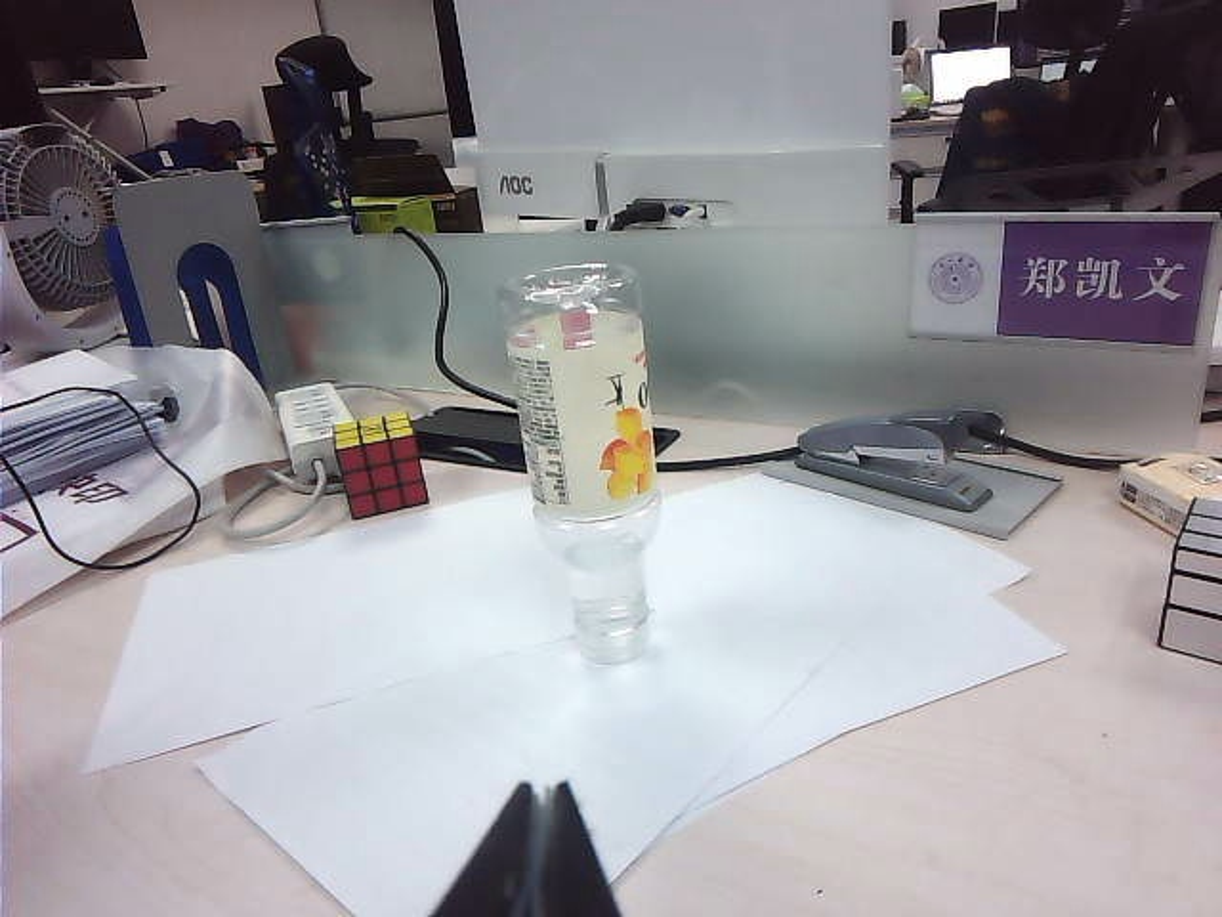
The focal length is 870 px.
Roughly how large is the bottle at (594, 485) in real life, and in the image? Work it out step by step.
Physical span: about 20.2 cm
Endpoints: (567, 268), (616, 661)
Span in pixels = sqrt((616 - 567)^2 + (661 - 268)^2) = 396 px
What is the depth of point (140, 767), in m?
0.421
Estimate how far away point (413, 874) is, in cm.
34.5
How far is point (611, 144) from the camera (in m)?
0.911
